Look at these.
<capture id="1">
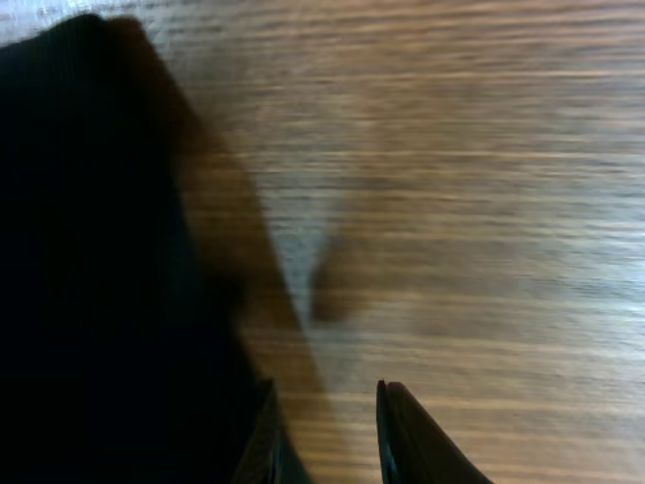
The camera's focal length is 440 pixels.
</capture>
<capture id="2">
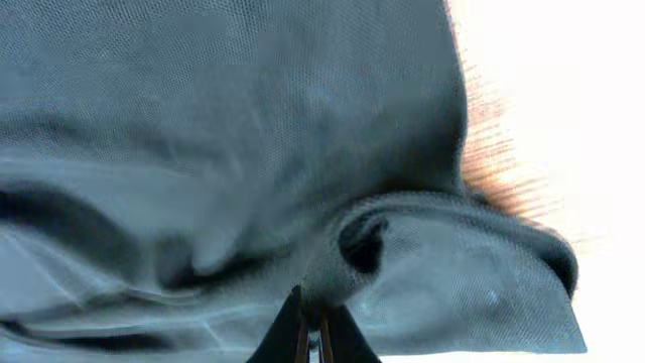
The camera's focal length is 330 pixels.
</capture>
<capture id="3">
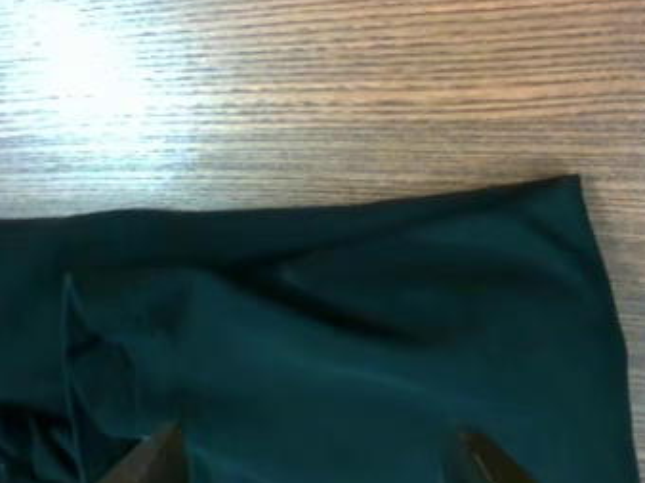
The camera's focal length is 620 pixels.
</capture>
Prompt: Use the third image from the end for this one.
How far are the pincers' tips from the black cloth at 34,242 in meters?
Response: 0.077 metres in a straight line.

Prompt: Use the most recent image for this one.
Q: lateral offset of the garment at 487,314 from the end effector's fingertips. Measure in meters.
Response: Roughly 0.054 metres right for the garment at 487,314.

